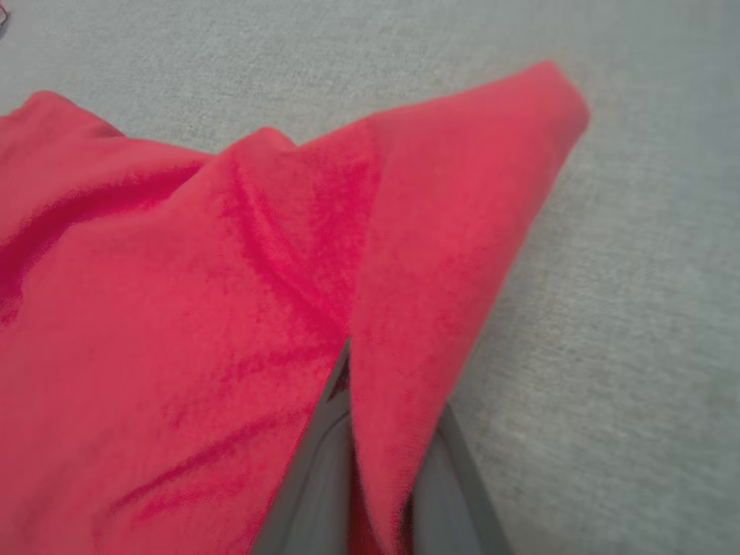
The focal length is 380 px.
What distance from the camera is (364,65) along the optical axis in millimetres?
132

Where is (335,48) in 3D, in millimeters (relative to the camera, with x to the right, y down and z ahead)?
(-13, -85, 141)

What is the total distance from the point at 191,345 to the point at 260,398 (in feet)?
0.085

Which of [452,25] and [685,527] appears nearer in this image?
[685,527]

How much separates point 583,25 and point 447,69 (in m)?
0.043

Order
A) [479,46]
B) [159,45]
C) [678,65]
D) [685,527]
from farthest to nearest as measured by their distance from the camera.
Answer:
[159,45], [479,46], [678,65], [685,527]

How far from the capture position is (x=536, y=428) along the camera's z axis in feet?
0.259

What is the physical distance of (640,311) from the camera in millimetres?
80

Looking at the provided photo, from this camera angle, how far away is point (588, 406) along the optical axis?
7.7cm

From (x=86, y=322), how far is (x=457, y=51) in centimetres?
14.6

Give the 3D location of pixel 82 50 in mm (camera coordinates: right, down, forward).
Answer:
(-169, -134, 218)

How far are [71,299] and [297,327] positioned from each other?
0.081m

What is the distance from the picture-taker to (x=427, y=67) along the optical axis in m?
0.123

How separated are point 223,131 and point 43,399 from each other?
10.5 centimetres

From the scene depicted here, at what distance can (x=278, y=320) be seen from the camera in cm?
9.9

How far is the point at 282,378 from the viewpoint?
9.4 cm

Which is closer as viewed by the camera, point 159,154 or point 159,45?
point 159,154

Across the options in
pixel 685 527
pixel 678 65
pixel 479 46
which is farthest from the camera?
pixel 479 46

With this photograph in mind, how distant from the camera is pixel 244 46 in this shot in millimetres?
161

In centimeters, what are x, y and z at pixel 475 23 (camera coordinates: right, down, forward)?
(3.5, -8.6, 12.6)

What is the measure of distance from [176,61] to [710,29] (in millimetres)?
202

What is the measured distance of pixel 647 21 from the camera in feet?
0.353
